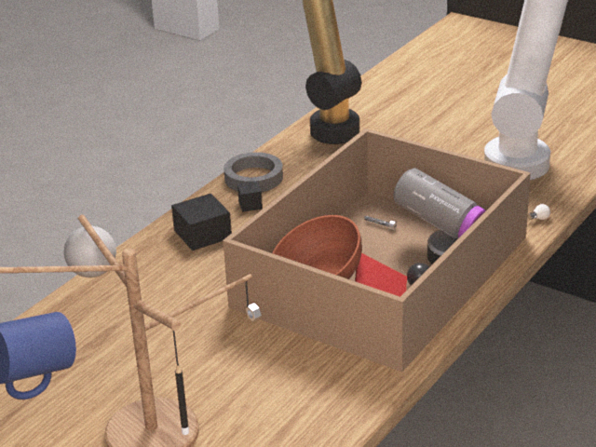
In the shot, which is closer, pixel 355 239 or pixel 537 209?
pixel 355 239

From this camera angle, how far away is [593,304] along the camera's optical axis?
9.754 ft

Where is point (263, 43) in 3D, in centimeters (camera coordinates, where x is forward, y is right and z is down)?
(430.5, -11.8, -60.9)

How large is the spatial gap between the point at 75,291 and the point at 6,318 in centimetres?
111.3

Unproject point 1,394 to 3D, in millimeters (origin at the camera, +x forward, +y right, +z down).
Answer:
(1763, -410, 236)

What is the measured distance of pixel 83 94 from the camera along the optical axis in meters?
4.025

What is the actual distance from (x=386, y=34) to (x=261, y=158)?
215.8cm

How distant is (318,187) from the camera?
2.031 metres

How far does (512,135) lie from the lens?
7.088ft

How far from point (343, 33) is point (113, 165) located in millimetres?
1099

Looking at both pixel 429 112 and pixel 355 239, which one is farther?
pixel 429 112

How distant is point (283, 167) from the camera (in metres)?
2.273

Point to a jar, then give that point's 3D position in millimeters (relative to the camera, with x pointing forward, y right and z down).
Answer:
[436, 203], at (1952, 212, -31)

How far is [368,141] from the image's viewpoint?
212.8 centimetres

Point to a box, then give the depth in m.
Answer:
(201,221), 2.033 m

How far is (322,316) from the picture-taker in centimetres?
180.8

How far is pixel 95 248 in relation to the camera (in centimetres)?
160.4

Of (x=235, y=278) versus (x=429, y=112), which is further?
(x=429, y=112)

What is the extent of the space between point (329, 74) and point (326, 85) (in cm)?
2.1
